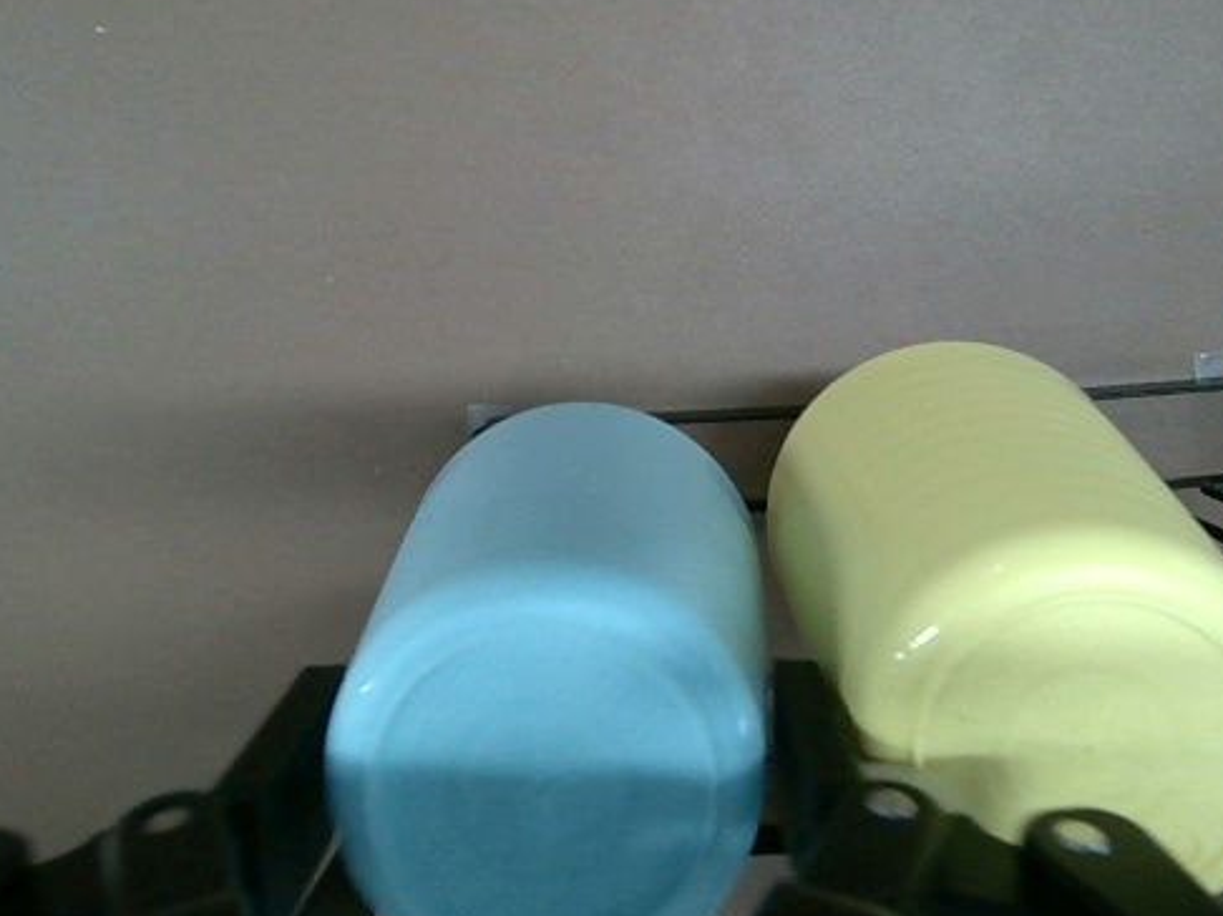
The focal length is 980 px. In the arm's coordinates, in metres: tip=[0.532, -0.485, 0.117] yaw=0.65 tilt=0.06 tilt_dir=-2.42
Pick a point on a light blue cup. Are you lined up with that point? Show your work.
Light blue cup: pixel (547, 743)
Where the gripper would land: (563, 701)
Gap right in the picture ≈ 0.003 m
Gap up in the picture ≈ 0.013 m, after correcting for the viewing angle (in raw pixels, the point is below the landing spot)
Picture right, in the arm's axes = (cos(yaw), sin(yaw)) = (cos(0.65), sin(0.65)) = (0.796, 0.605)
Picture up, in the arm's axes = (-sin(yaw), cos(yaw)) = (-0.605, 0.796)
Move = gap right × picture right + gap up × picture up = 0.003 × (0.796, 0.605) + 0.013 × (-0.605, 0.796) = (-0.005, 0.012) m
Target = tip + move = (0.532, -0.485) + (-0.005, 0.012) = (0.527, -0.473) m
Length of the move = √((-0.005)² + 0.012²) = 0.013 m
Lined up (within 0.02 m)? 0.013 < 0.02, so yes
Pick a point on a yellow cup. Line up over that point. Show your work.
Yellow cup: pixel (1033, 635)
Where the gripper would land: (563, 701)
Gap right in the picture ≈ 0.063 m
Gap up in the picture ≈ 0.027 m
Picture right, in the arm's axes = (cos(yaw), sin(yaw)) = (cos(0.65), sin(0.65)) = (0.796, 0.605)
Picture up, in the arm's axes = (-sin(yaw), cos(yaw)) = (-0.605, 0.796)
Move = gap right × picture right + gap up × picture up = 0.063 × (0.796, 0.605) + 0.027 × (-0.605, 0.796) = (0.034, 0.060) m
Target = tip + move = (0.532, -0.485) + (0.034, 0.060) = (0.566, -0.425) m
Length of the move = √(0.034² + 0.060²) = 0.069 m
Lined up before the move (within 0.02 m)? 0.069 ≥ 0.02, so no
